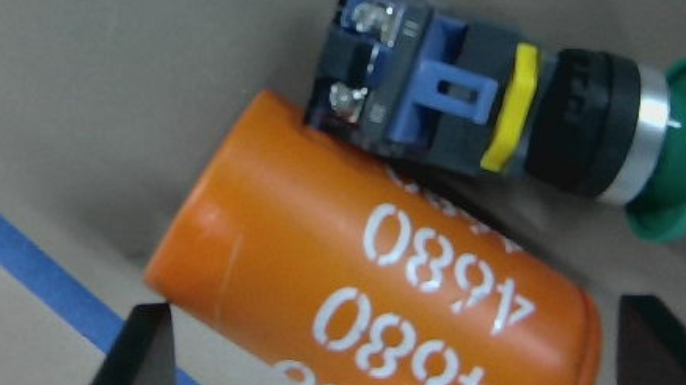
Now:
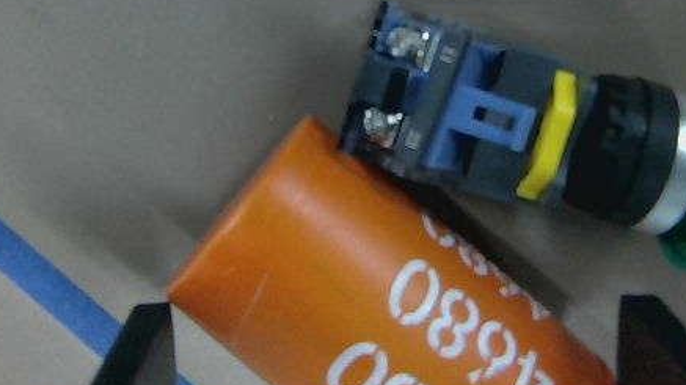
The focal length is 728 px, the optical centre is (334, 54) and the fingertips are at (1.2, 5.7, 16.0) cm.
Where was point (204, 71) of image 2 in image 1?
[177, 45]
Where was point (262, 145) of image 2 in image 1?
[232, 117]
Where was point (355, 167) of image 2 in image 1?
[323, 141]
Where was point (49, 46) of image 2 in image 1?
[22, 18]
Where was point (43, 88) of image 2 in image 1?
[16, 61]
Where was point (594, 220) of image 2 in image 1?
[557, 193]
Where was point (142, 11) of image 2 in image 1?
out of view
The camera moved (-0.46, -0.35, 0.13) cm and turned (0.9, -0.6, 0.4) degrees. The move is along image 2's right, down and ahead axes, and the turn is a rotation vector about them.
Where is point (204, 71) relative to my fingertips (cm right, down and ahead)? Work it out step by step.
In image 1: (177, 45)
Lens distortion: small
Without the rotation = (177, 45) rotated by (-0.9, 0.6, -0.4) degrees = (185, 58)
Parallax in x = 185 - 204 = -19 px
Pixels from centre = 185 - 334 = -149 px
Depth = (focal length · move right - pixels from centre · move ahead) / parallax = (728 · (-0.46) - (-149) · 0.13) / (-19) = (-334.88 - (-19.37)) / (-19) = -315.51 / (-19) = 16.6 cm
Right of the camera = (x - centre x) · depth / focal length = (204 - 334) · 16.6 / 728 = -3.0 cm
Down from the camera = (y - centre y) · depth / focal length = (71 - 54) · 16.6 / 728 = 0.4 cm
Offset = (right, down, depth) - fingertips = (-3.0, 0.4, 16.6) - (1.2, 5.7, 16.0) = (-4.2, -5.3, 0.6) cm
Is that point where the fingertips would close? no
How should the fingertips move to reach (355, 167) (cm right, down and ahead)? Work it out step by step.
In image 1: (323, 141)
Lens distortion: small
Without the rotation = (323, 141) rotated by (-0.9, 0.6, -0.4) degrees = (331, 153)
Parallax in x = 331 - 355 = -24 px
Pixels from centre = 331 - 334 = -3 px
Depth = (focal length · move right - pixels from centre · move ahead) / parallax = (728 · (-0.46) - (-3) · 0.13) / (-24) = (-334.88 - (-0.39)) / (-24) = -334.49 / (-24) = 13.9 cm
Right of the camera = (x - centre x) · depth / focal length = (355 - 334) · 13.9 / 728 = 0.4 cm
Down from the camera = (y - centre y) · depth / focal length = (167 - 54) · 13.9 / 728 = 2.2 cm
Offset = (right, down, depth) - fingertips = (0.4, 2.2, 13.9) - (1.2, 5.7, 16.0) = (-0.8, -3.5, -2.1) cm
Is that point where the fingertips would close? no
